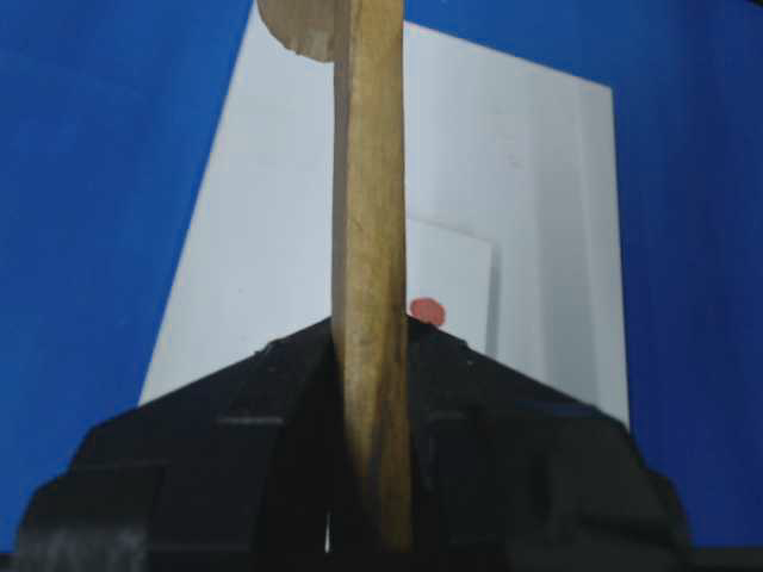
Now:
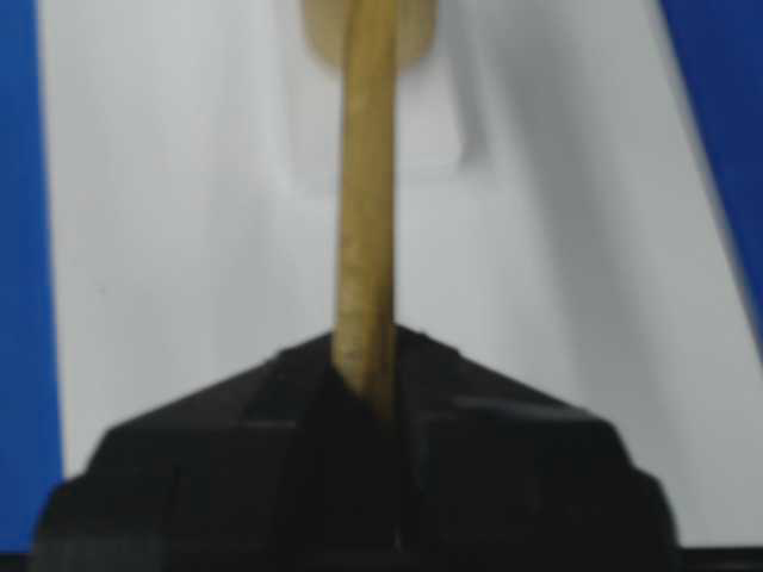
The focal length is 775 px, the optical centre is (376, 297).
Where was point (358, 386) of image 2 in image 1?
moved
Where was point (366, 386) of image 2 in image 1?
moved
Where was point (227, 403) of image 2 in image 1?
on the gripper
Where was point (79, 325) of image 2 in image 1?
out of view
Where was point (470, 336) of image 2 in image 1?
out of view
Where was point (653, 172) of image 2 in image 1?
out of view
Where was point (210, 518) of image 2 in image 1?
on the gripper
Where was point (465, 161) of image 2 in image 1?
out of view
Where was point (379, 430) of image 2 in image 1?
moved
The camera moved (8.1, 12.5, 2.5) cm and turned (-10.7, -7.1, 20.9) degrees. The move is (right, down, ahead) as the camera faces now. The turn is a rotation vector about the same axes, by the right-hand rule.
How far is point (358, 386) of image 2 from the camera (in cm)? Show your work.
Match in image 1: it moved, so can't triangulate
Depth ≈ 11.7 cm
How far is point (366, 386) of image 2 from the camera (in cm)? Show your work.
Match in image 1: it moved, so can't triangulate
Depth ≈ 11.7 cm
